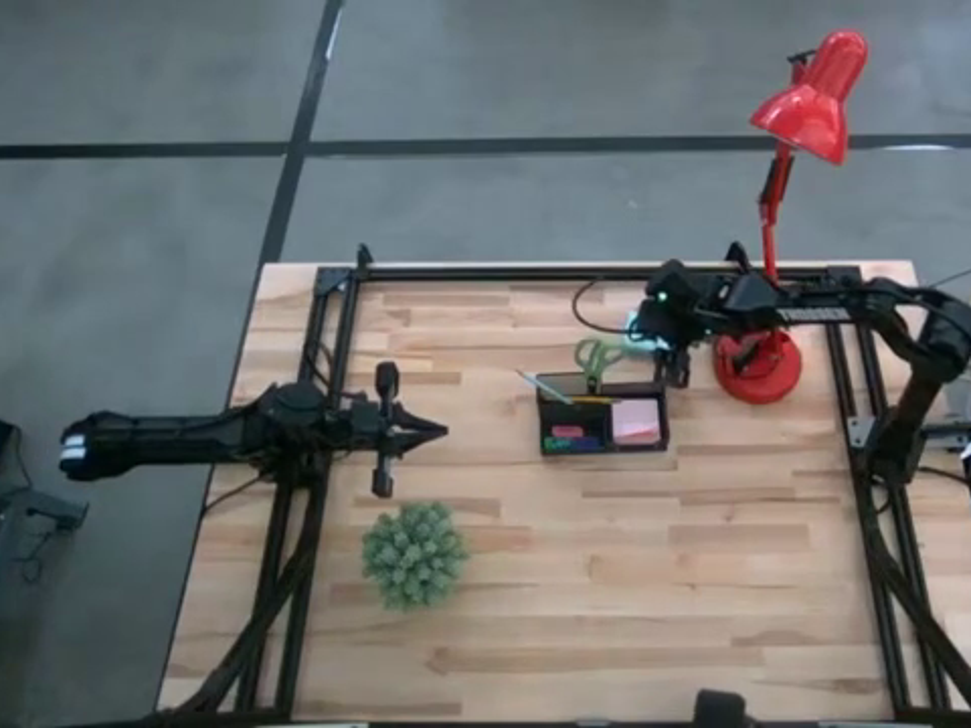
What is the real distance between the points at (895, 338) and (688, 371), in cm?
34.5
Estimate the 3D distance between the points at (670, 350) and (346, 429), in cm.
49.5
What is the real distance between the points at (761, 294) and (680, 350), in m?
0.208
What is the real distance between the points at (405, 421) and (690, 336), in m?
0.429
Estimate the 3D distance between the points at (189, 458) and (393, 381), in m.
0.304
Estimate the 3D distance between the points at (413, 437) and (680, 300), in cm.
41.7
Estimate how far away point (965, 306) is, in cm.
70.0
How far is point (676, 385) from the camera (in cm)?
99.9
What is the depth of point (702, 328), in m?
0.919
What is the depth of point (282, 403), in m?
0.796
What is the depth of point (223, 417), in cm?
85.6
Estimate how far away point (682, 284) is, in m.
0.887
